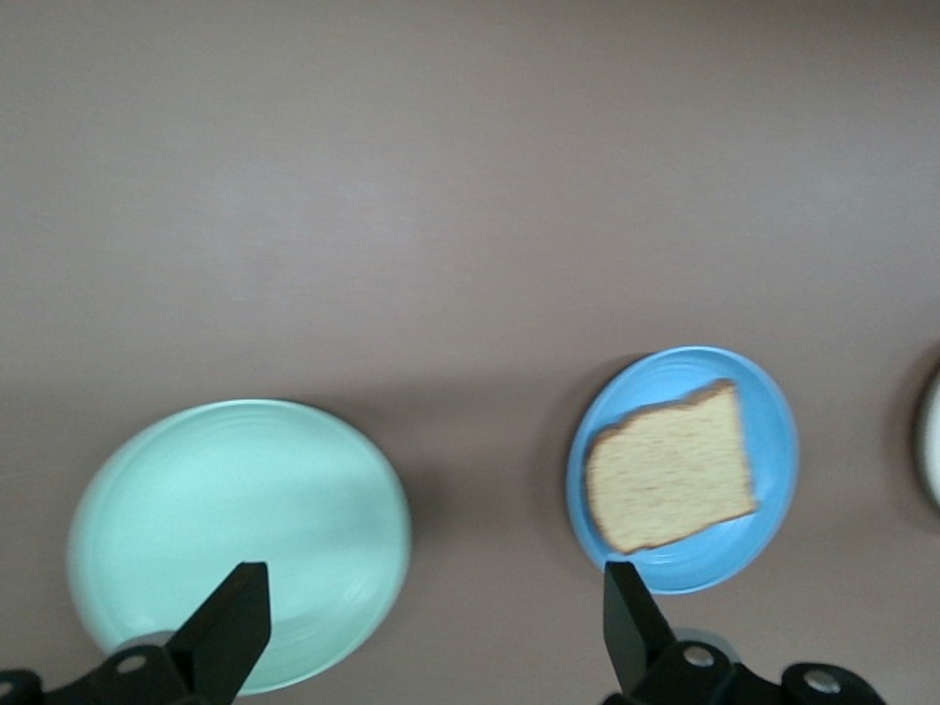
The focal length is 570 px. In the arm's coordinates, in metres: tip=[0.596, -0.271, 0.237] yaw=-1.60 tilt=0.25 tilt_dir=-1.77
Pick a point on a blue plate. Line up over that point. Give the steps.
Blue plate: at (693, 564)
Where the gripper would land: (376, 404)
Offset right in the picture ~ 0.251 m
Offset up in the picture ~ -0.149 m
Picture right, in the arm's axes = (cos(yaw), sin(yaw)) = (cos(-1.60), sin(-1.60)) = (-0.029, -1.000)
Picture up, in the arm's axes = (-sin(yaw), cos(yaw)) = (1.000, -0.029)
Move = offset right * picture right + offset up * picture up = 0.251 * (-0.029, -1.000) + (-0.149) * (1.000, -0.029) = (-0.156, -0.247) m
Goal = tip + move = (0.596, -0.271) + (-0.156, -0.247) = (0.440, -0.518) m
Length of the move = sqrt((-0.156)**2 + (-0.247)**2) = 0.292 m
Lined up before the move (within 0.02 m)? 0.292 >= 0.02, so no
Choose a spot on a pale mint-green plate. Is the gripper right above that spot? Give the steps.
Pale mint-green plate: at (226, 483)
Where the gripper would land: (376, 404)
Offset right in the picture ~ -0.102 m
Offset up in the picture ~ -0.046 m
Picture right, in the arm's axes = (cos(yaw), sin(yaw)) = (cos(-1.60), sin(-1.60)) = (-0.029, -1.000)
Picture up, in the arm's axes = (-sin(yaw), cos(yaw)) = (1.000, -0.029)
Move = offset right * picture right + offset up * picture up = -0.102 * (-0.029, -1.000) + (-0.046) * (1.000, -0.029) = (-0.043, 0.103) m
Goal = tip + move = (0.596, -0.271) + (-0.043, 0.103) = (0.553, -0.168) m
Length of the move = sqrt((-0.043)**2 + 0.103**2) = 0.112 m
Lined up (within 0.02 m)? 0.112 >= 0.02, so no
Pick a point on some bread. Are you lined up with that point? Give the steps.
Bread: at (667, 476)
Where the gripper would land: (376, 404)
Offset right in the picture ~ 0.224 m
Offset up in the picture ~ -0.070 m
Picture right, in the arm's axes = (cos(yaw), sin(yaw)) = (cos(-1.60), sin(-1.60)) = (-0.029, -1.000)
Picture up, in the arm's axes = (-sin(yaw), cos(yaw)) = (1.000, -0.029)
Move = offset right * picture right + offset up * picture up = 0.224 * (-0.029, -1.000) + (-0.070) * (1.000, -0.029) = (-0.076, -0.222) m
Goal = tip + move = (0.596, -0.271) + (-0.076, -0.222) = (0.520, -0.493) m
Length of the move = sqrt((-0.076)**2 + (-0.222)**2) = 0.235 m
Lined up (within 0.02 m)? 0.235 >= 0.02, so no
